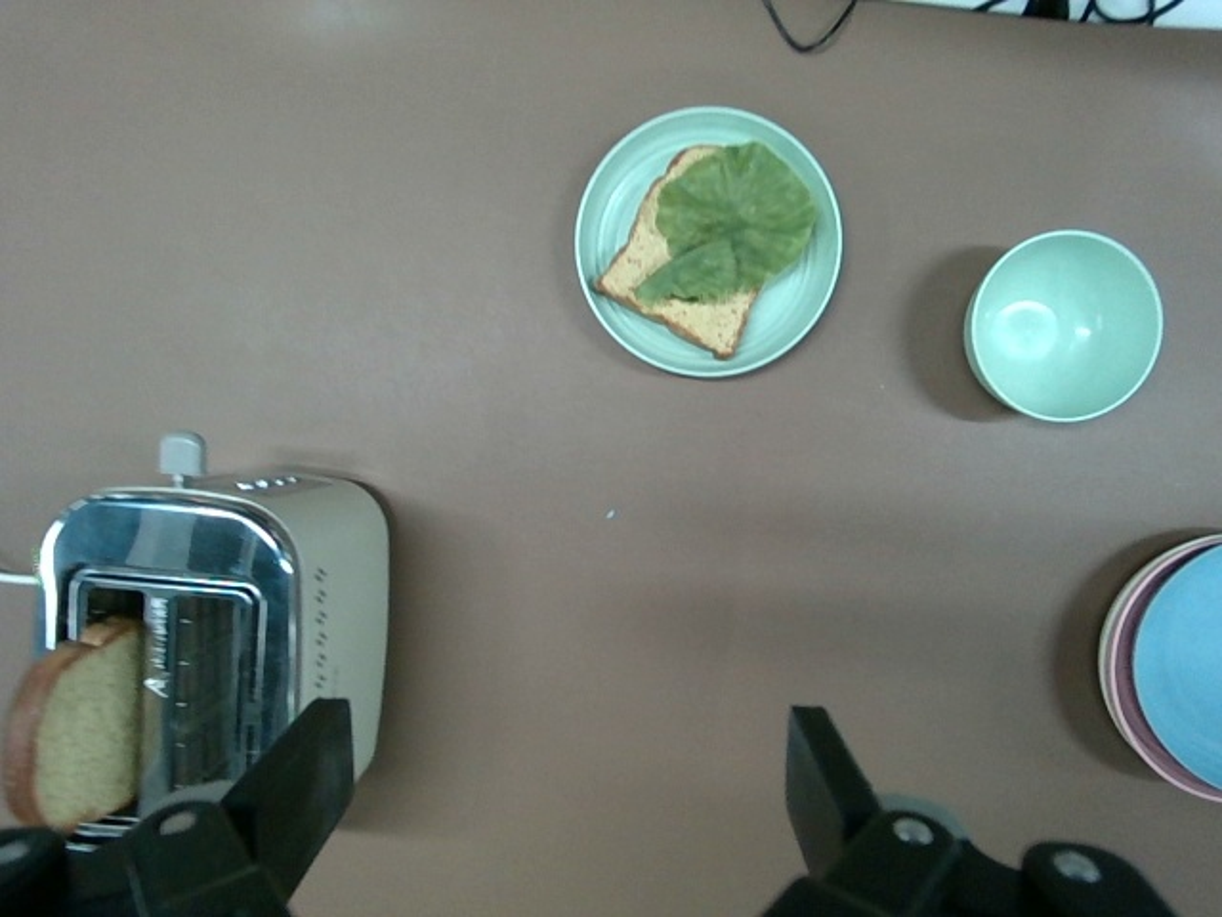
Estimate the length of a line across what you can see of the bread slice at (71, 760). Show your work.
Real size ~ 10.1 cm
Edge pixels: (70, 830), (75, 643)
Apparent size = sqrt((75 - 70)**2 + (830 - 643)**2) = 187 px
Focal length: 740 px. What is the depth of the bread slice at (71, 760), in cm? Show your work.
Distance = focal length * real size / apparent size = 740 * 10.1 / 187 = 40.0 cm
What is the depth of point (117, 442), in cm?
58.5
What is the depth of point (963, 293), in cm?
56.8
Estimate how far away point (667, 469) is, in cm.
57.8
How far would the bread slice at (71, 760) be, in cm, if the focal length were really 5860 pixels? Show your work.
Distance = focal length * real size / apparent size = 5860 * 10.1 / 187 = 316.5 cm
